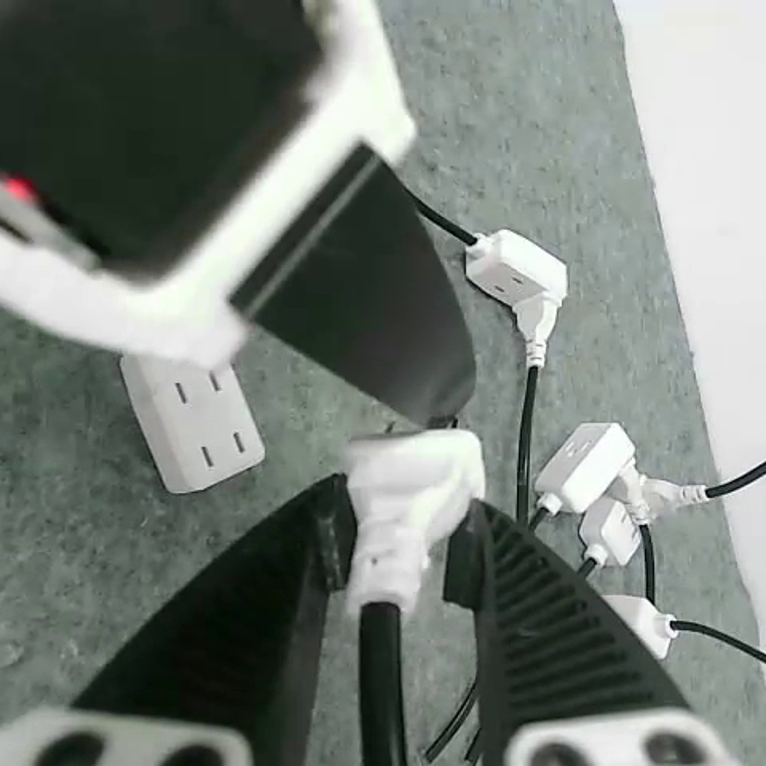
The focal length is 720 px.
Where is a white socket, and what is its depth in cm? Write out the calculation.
Location: (197, 422)
Edges: (143, 431), (242, 393)
Apparent size = √((242 − 143)² + (431 − 393)²) = 106 px
Physical size ≈ 3.4 cm
Distance = focal length × physical size ÷ apparent size = 720 × 3.4 ÷ 106 = 23.1 cm
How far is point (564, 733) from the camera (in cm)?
7.5
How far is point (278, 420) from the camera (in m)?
0.274
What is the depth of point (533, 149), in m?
0.410
